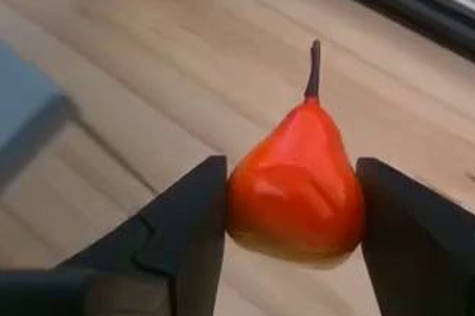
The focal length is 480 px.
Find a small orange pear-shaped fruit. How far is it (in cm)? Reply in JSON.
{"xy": [294, 191], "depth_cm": 9.1}
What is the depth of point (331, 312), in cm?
23.3
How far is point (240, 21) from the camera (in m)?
0.31
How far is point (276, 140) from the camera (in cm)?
10.0
